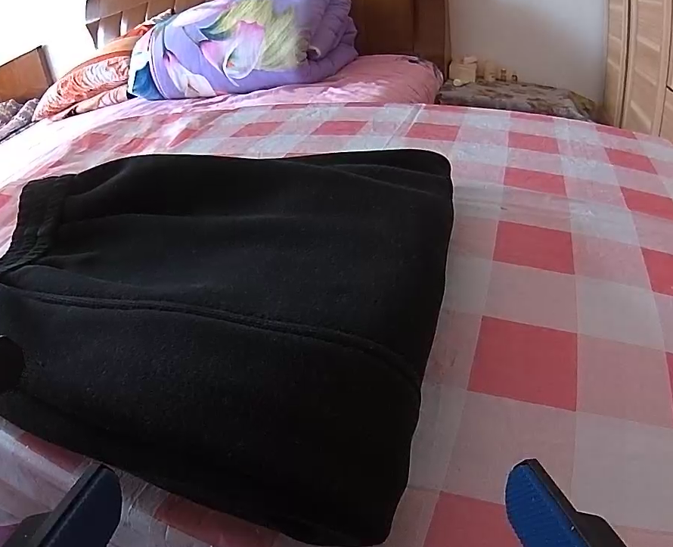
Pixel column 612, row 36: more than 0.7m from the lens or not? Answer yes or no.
yes
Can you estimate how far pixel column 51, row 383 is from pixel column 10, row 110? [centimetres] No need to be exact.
about 319cm
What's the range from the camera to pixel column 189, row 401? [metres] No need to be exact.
about 0.14m
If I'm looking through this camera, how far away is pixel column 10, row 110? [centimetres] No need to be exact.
about 236cm
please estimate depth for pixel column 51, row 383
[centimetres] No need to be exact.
about 16cm
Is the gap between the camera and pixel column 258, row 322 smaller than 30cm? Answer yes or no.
yes
